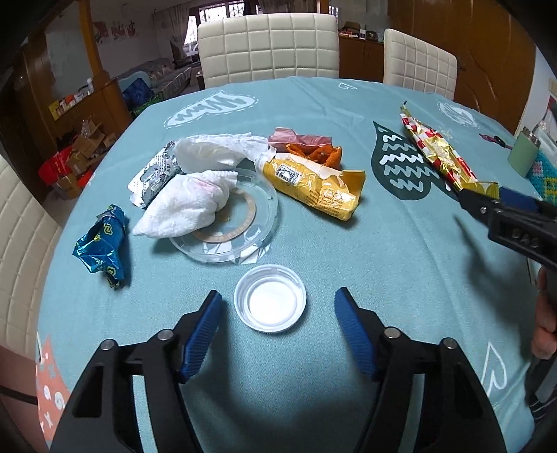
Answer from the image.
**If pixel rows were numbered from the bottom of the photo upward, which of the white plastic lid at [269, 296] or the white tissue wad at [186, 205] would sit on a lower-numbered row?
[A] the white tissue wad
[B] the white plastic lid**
B

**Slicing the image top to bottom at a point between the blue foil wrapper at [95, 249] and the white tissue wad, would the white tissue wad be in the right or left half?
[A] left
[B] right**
B

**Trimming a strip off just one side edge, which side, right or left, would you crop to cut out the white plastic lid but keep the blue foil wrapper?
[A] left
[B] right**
B

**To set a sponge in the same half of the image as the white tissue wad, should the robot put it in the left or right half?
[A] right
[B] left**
B

